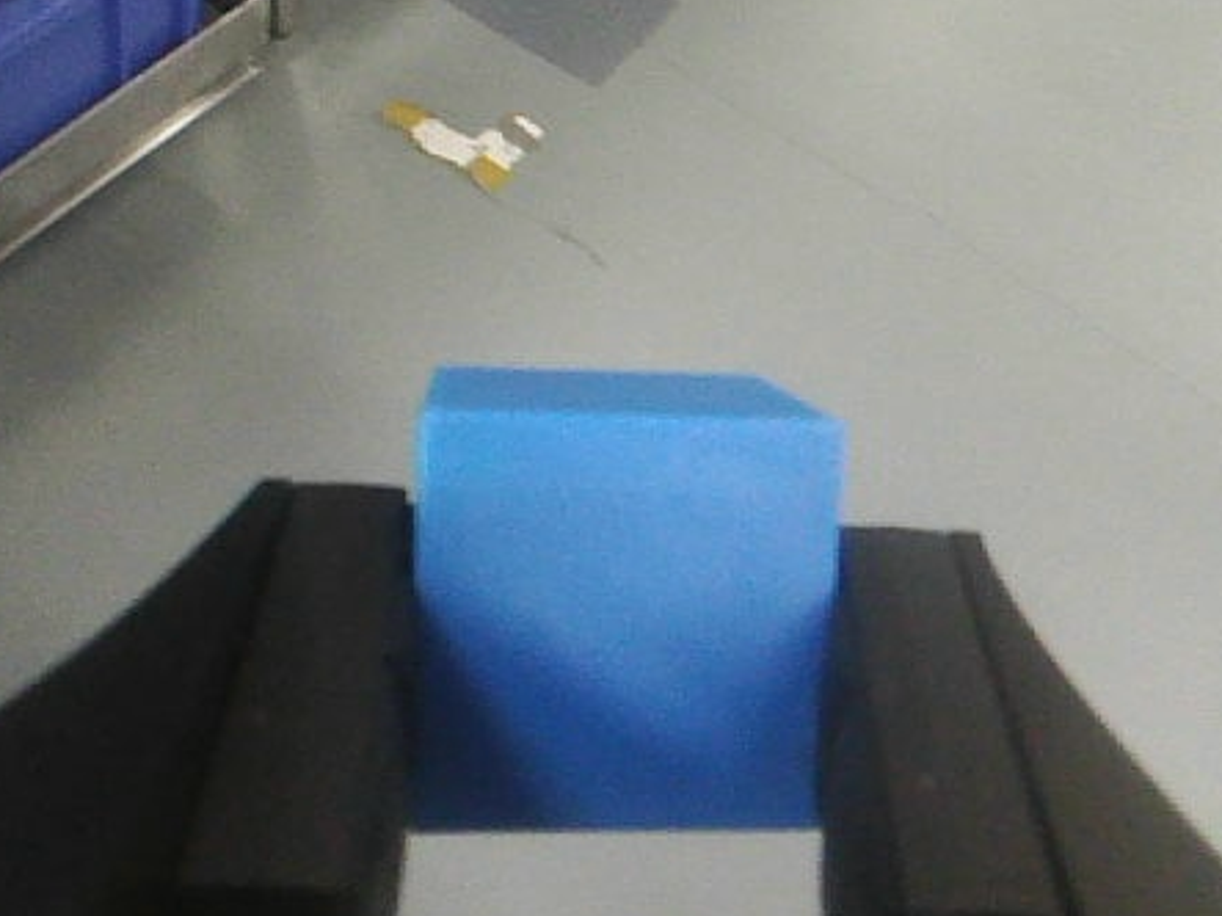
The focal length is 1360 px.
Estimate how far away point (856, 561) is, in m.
0.107
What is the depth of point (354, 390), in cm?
112.7
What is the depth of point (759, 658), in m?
0.105
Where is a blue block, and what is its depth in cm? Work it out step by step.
Pixel: (627, 533)
Opposite edges: (422, 597), (828, 610)
Size in the image = √((828 − 422)² + (610 − 597)²) = 406 px
Actual size ≈ 3.1 cm
Depth = focal length × actual size ÷ size in the image = 1360 × 3.1 ÷ 406 = 10.4 cm
